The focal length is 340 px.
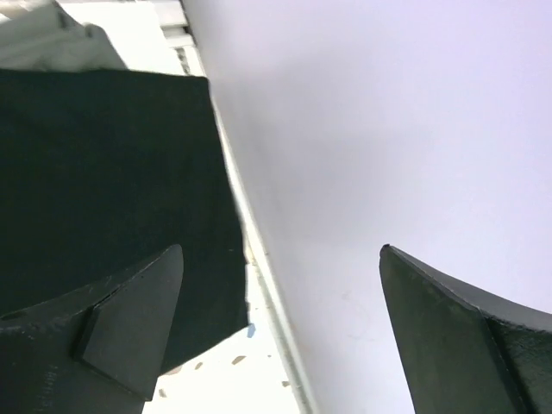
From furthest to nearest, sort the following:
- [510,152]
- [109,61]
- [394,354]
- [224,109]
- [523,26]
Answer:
[224,109]
[394,354]
[109,61]
[510,152]
[523,26]

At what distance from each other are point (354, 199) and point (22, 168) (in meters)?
0.221

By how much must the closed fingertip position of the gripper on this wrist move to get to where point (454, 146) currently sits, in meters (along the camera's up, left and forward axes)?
(0.056, -0.100, 0.044)

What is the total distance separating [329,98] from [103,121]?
0.519 feet

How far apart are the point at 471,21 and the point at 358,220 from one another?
15.0 centimetres

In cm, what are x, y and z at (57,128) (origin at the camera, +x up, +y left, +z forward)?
(5.3, 14.3, 21.2)

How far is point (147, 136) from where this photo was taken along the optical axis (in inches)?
9.86

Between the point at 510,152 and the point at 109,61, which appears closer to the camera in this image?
the point at 510,152

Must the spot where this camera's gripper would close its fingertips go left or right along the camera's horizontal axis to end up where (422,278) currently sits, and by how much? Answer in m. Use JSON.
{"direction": "right", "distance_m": 0.044}

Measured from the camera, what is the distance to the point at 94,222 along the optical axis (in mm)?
225

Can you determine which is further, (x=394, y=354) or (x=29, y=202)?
(x=394, y=354)

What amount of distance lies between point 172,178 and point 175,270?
14.1 cm

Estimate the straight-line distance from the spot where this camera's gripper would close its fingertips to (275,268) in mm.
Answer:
235

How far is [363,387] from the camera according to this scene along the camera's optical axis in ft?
1.184

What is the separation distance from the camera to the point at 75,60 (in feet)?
0.723

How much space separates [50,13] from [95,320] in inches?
8.95

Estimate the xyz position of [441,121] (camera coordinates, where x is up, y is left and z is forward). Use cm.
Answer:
(5.2, -9.1, 19.3)

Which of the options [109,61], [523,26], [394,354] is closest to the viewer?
[523,26]

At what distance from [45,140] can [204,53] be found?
0.173m

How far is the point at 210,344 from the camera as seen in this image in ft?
0.929

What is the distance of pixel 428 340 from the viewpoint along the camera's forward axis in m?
0.098

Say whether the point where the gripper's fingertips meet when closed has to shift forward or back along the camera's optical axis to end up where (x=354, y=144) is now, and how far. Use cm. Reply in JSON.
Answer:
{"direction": "forward", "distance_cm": 9.4}

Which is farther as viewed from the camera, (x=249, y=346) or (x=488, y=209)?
(x=249, y=346)

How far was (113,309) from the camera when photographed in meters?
0.088

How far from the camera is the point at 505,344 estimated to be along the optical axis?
6.4 centimetres

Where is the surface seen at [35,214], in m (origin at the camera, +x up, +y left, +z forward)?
(-0.001, 0.150, 0.203)

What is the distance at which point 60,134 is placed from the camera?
21.3cm
